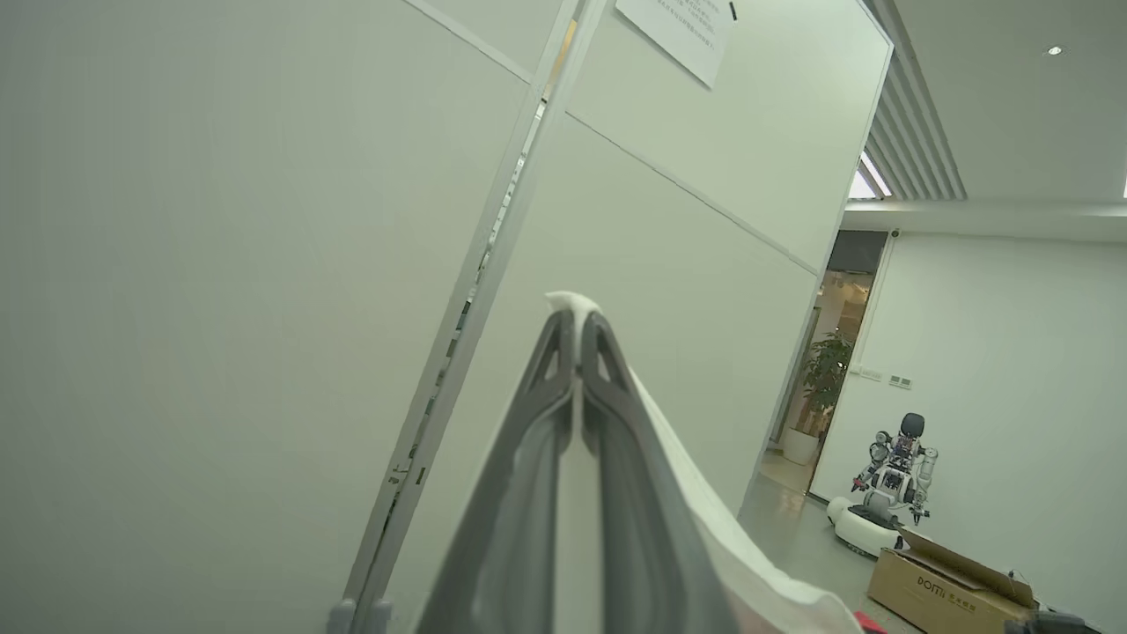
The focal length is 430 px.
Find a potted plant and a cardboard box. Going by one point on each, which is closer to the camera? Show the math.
Potted plant: pixel (828, 362), depth ~ 445.9 cm
Cardboard box: pixel (948, 595), depth ~ 204.6 cm
Comparison: 204.6 < 445.9
Closer to the camera: cardboard box
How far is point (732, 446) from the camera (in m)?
1.246
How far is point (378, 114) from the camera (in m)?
0.670
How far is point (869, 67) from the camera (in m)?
1.305
